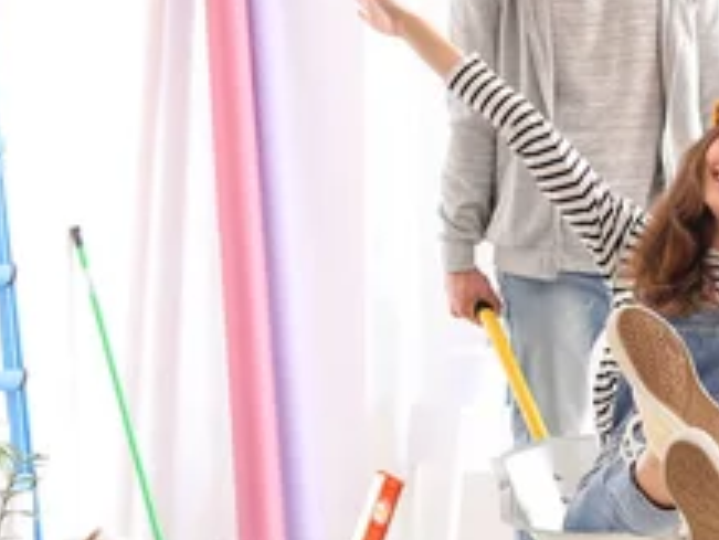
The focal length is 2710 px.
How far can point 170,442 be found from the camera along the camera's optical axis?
6291 mm

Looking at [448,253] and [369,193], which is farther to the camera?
[369,193]

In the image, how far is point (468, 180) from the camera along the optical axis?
4699 millimetres

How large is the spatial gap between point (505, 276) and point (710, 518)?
46.8 inches

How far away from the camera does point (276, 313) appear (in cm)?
644

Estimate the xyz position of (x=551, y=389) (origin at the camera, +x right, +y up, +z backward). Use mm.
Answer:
(324, -201, -4569)

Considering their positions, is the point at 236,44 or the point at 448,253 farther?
the point at 236,44

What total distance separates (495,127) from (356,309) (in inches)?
75.4

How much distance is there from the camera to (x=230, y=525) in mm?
6484

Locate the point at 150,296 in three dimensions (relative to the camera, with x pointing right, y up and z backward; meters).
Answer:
(-0.48, -0.06, -6.25)

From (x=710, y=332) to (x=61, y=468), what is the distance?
2.10 m

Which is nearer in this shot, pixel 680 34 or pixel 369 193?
pixel 680 34

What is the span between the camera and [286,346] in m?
6.44

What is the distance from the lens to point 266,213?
6.43m

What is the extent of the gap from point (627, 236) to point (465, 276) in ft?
1.26

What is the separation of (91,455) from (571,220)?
1.92 metres

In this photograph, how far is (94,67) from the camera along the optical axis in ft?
19.8

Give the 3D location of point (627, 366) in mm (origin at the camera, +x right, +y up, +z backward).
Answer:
(357, -128, -3597)

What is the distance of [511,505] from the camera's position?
12.4 feet

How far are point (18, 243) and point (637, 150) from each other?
160 cm

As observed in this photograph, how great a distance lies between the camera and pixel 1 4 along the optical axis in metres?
5.62
